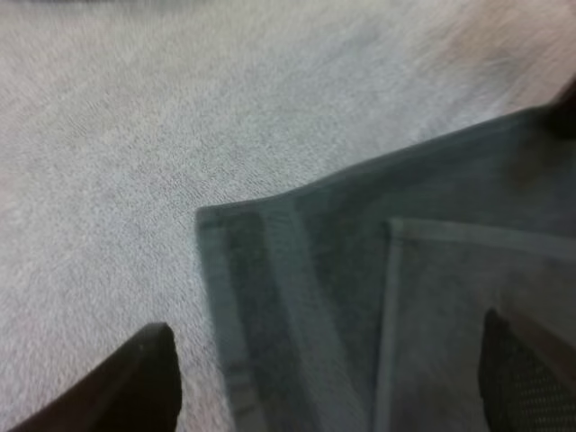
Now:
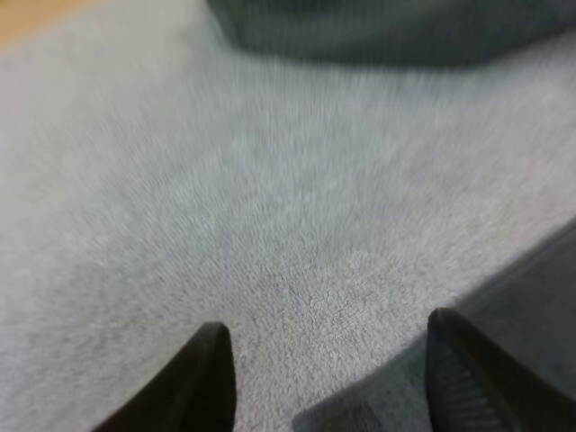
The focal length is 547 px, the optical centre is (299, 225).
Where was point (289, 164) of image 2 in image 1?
[45, 74]
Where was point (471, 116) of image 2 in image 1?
[191, 24]
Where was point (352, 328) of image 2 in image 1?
[110, 188]
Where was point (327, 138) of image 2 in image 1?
[75, 51]
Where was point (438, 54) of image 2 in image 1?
out of view
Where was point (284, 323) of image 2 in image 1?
[53, 194]
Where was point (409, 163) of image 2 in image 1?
[145, 63]
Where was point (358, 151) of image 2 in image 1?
[103, 58]
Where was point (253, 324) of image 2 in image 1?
[26, 198]
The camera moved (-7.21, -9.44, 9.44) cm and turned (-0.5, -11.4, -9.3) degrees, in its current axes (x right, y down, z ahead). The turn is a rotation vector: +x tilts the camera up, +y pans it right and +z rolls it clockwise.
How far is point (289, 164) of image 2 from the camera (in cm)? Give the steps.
In image 1: (45, 74)
Lens distortion: small
With the camera's turn undone = (45, 74) rotated by (0.5, 11.4, 9.3) degrees = (192, 50)
Parallax in y = 50 - 164 = -114 px
Pixels from centre = 50 - 225 = -175 px
Depth = (focal length × move down - pixels from centre × move ahead) / parallax = (547 × (-9.44) - (-175) × 9.44) / (-114) = (-5163.68 - (-1652)) / (-114) = -3511.68 / (-114) = 30.8 cm
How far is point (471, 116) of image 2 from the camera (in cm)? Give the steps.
In image 1: (191, 24)
Lens distortion: small
With the camera's turn undone = (191, 24) rotated by (0.5, 11.4, 9.3) degrees = (334, 15)
Parallax in x = 334 - 471 = -137 px
Pixels from centre = 334 - 299 = 35 px
Depth = (focal length × move right - pixels from centre × move ahead) / parallax = (547 × (-7.21) - 35 × 9.44) / (-137) = (-3943.87 - 330.4) / (-137) = -4274.27 / (-137) = 31.2 cm
